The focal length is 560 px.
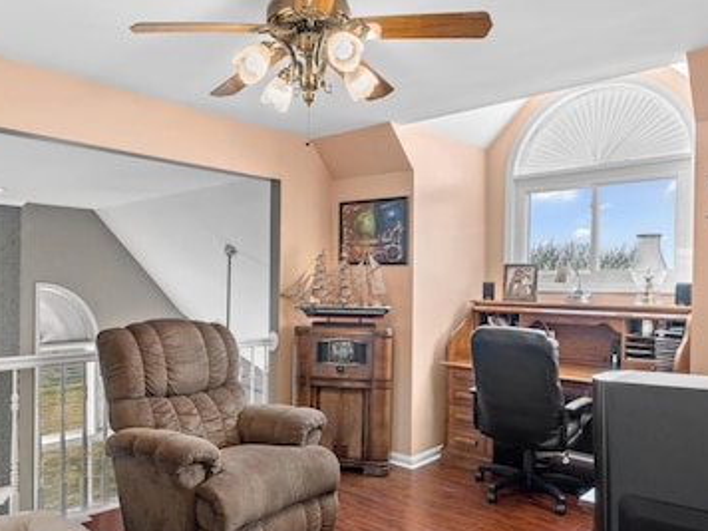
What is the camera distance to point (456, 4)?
2.28m

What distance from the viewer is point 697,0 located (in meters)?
2.34

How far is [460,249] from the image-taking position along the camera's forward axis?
14.4ft

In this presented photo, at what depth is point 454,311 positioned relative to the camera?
4.33 meters

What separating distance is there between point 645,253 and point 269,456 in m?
2.66

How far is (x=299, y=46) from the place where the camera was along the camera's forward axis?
1.95 m

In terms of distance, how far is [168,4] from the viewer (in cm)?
216

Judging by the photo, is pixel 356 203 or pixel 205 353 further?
pixel 356 203

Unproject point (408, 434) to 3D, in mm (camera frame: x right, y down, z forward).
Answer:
(364, 1189, 3942)

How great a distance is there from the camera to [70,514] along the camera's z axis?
2796mm

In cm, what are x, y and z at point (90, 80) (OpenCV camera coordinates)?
(-141, -98, 289)

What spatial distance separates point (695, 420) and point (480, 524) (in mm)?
2182

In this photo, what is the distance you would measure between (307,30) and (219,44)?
82cm

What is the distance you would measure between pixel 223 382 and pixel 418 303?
1541 millimetres

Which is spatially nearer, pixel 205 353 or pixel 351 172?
pixel 205 353

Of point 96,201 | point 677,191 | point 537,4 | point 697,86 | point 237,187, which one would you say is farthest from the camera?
point 96,201

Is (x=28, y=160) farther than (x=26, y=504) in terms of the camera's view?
No

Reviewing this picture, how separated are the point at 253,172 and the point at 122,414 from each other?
187cm

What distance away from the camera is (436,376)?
4182 millimetres

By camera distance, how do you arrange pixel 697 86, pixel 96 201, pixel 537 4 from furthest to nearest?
pixel 96 201 → pixel 697 86 → pixel 537 4

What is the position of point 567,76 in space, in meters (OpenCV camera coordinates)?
(1.09, -0.97, 3.12)

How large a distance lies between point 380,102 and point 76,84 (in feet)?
5.57

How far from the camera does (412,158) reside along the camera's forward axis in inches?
156
